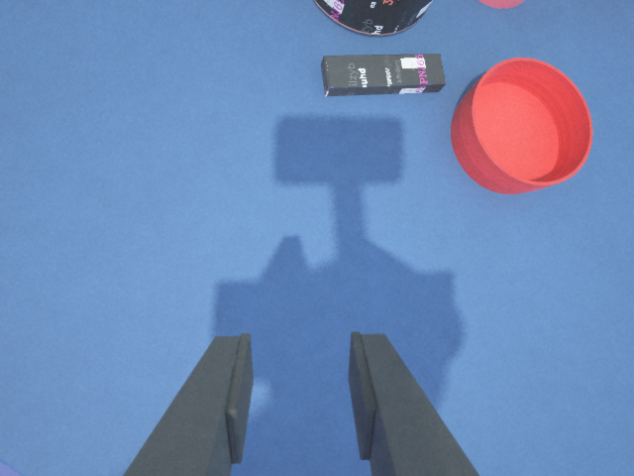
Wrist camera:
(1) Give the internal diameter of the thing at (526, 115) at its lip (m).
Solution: 0.063 meters
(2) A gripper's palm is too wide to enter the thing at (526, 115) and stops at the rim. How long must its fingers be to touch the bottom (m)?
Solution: 0.019 meters
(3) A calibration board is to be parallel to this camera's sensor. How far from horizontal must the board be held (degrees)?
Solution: 13 deg
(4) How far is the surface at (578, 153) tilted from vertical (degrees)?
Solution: 1 deg
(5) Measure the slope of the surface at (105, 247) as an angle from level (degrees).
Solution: 0 deg
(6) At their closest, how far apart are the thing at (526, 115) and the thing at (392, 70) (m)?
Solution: 0.012 meters
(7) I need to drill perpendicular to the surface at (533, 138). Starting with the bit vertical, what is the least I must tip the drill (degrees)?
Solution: 0 deg
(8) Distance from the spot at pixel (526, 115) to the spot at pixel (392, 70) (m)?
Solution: 0.080 meters
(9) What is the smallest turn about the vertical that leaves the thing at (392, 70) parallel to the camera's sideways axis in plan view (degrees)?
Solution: 8 deg
